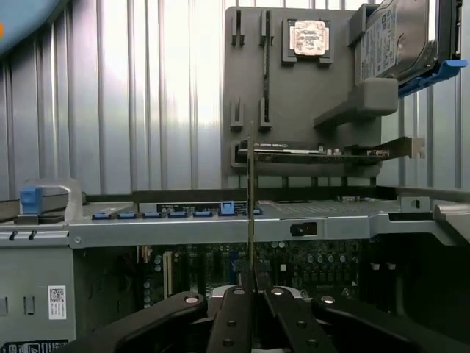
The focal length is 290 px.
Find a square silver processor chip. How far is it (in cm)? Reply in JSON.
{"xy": [311, 33], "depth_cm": 35.8}
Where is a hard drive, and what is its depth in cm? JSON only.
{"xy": [410, 36], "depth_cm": 25.7}
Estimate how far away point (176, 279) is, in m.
0.359
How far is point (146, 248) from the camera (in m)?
0.340
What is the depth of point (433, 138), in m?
0.387
